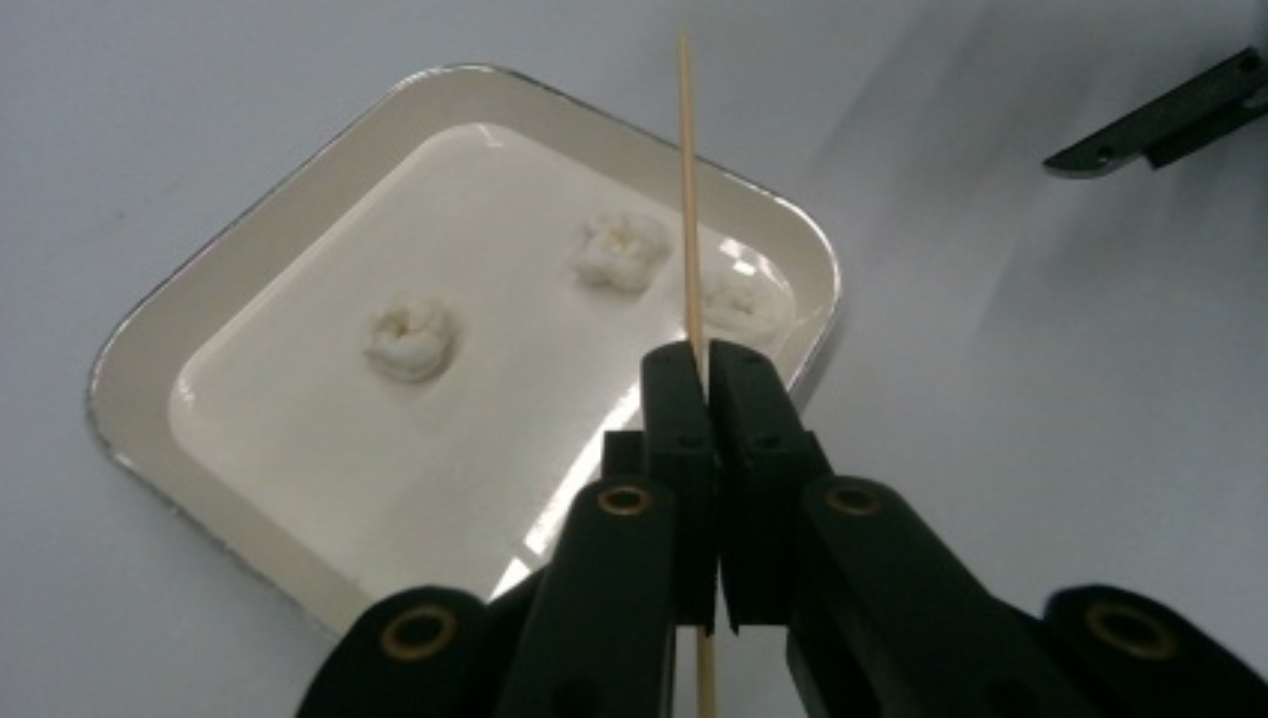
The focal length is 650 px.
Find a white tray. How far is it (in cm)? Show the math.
Location: (375, 486)
Edge pixels: (242, 555), (596, 110)
Size in the image = sqrt((596 - 242)^2 + (555 - 110)^2) = 569 px
Actual size ≈ 15.0 cm
Distance from the camera = focal length * actual size / size in the image = 650 * 15.0 / 569 = 17.1 cm
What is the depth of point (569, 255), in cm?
19.1
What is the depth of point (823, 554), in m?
0.064
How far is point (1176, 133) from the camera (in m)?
0.143
